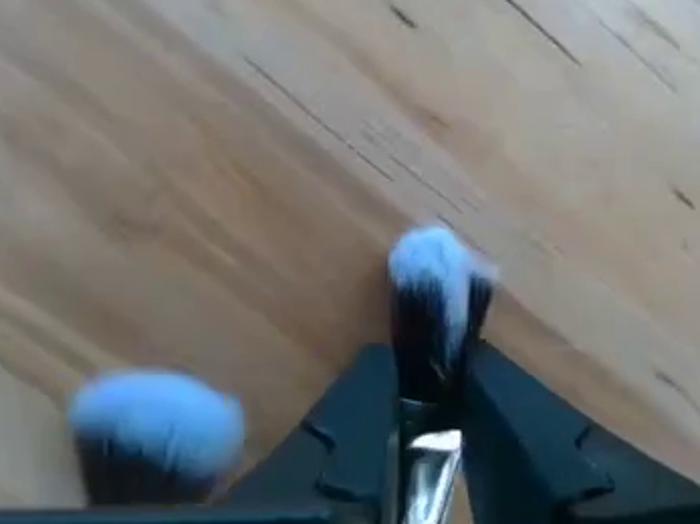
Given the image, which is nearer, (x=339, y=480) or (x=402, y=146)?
(x=339, y=480)

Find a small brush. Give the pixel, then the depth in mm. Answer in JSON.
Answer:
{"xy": [432, 303], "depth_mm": 94}

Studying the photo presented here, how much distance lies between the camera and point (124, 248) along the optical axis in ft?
0.33

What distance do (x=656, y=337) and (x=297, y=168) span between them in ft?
0.21

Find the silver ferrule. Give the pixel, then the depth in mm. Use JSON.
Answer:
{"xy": [418, 466], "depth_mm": 97}

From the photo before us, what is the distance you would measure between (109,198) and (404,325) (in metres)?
0.05

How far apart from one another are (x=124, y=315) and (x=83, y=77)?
0.117 ft

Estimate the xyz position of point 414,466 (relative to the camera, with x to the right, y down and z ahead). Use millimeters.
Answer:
(10, 30, 97)

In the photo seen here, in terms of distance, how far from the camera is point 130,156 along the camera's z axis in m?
0.10

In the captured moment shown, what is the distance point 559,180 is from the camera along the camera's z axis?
103 millimetres

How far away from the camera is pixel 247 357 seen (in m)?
0.10

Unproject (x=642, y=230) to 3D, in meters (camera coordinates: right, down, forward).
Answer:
(0.048, -0.005, 0.105)

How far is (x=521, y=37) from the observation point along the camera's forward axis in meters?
0.10

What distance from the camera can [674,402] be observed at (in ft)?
0.36

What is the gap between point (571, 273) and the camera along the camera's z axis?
0.10m

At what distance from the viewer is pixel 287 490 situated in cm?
6.1

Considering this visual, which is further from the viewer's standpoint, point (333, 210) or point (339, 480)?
point (333, 210)

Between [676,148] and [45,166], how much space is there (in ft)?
0.32
